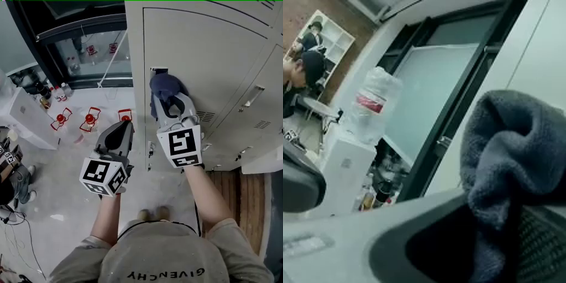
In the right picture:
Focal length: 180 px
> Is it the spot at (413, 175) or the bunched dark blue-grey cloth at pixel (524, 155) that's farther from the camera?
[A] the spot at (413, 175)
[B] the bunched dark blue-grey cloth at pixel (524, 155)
[A]
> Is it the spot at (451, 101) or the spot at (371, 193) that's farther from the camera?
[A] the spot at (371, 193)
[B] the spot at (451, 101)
[A]
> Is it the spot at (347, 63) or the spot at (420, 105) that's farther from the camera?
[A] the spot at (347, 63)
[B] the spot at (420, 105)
[A]
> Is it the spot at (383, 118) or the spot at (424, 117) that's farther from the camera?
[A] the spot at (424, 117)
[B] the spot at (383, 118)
[A]
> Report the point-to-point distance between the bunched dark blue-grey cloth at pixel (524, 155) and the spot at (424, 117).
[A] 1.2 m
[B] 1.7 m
[B]
